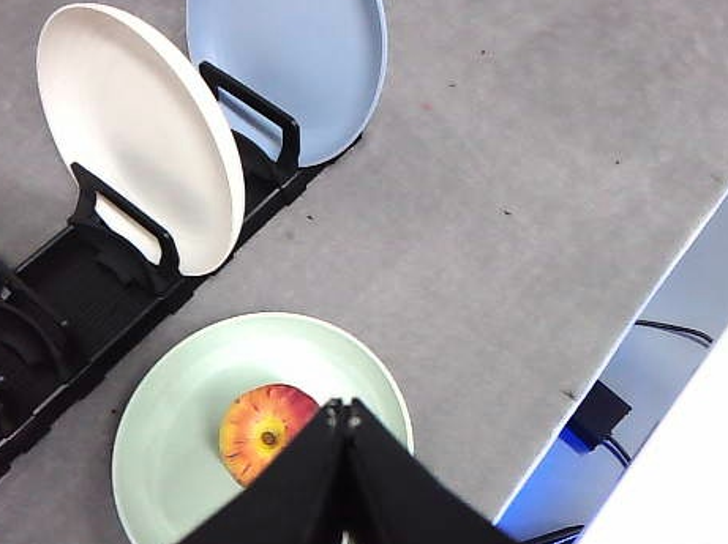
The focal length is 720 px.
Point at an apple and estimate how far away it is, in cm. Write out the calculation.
Position in the image: (266, 415)
Edges: (223, 461), (294, 387)
Size in pixels = sqrt((294 - 223)^2 + (461 - 387)^2) = 103 px
Real size: about 6.1 cm
Depth = focal length * real size / size in pixels = 720 * 6.1 / 103 = 42.6 cm
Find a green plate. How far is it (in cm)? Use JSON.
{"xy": [171, 478], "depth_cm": 49.2}
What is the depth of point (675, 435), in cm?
50.2
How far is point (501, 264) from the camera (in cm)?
57.1
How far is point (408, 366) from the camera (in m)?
0.531
